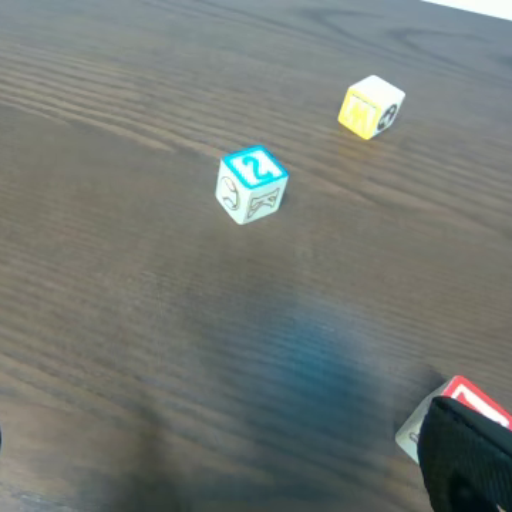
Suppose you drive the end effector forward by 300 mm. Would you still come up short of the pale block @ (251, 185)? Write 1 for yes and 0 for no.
0
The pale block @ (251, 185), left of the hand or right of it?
right
